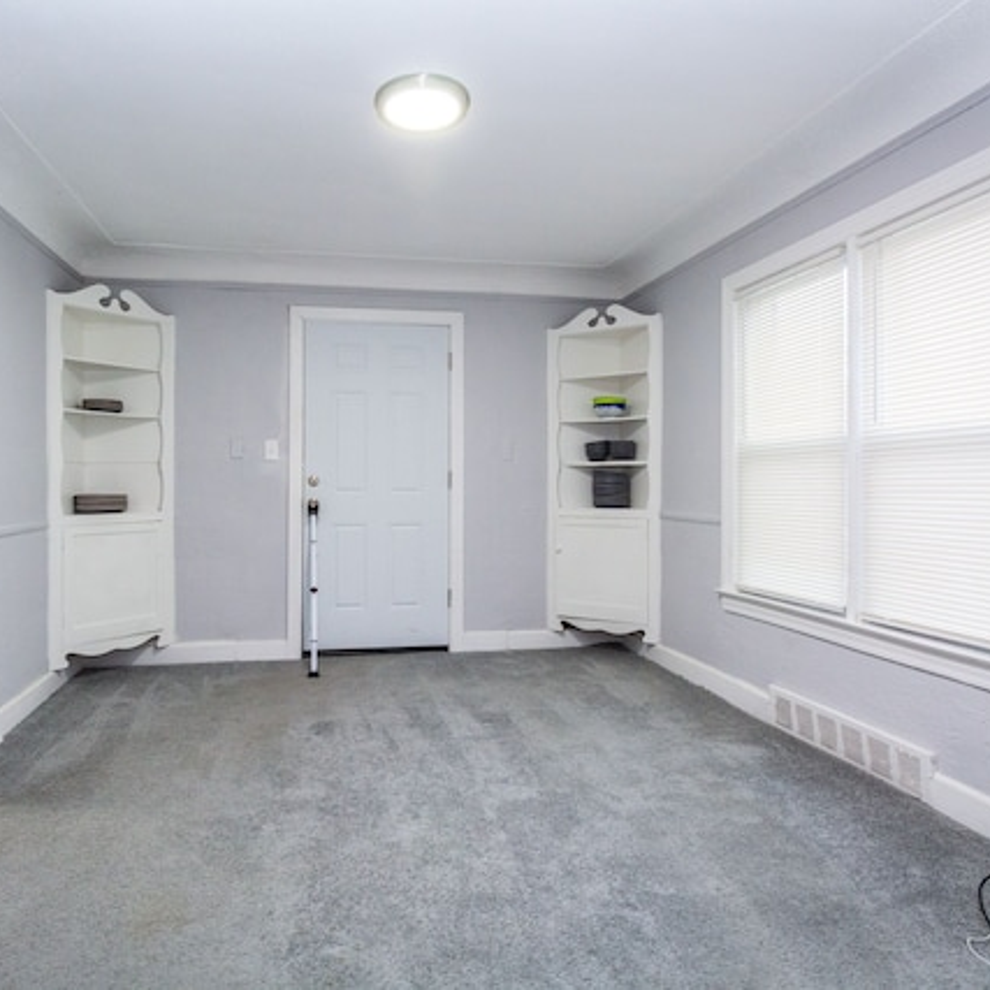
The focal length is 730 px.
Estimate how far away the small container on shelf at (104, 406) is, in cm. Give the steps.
Edges: (80, 404), (124, 406)
True size ≈ 23.1 cm
Size in pixels = √((124 - 80)² + (406 - 404)²) = 44 px
Distance from the camera = focal length × true size / size in pixels = 730 × 23.1 / 44 = 383.2 cm
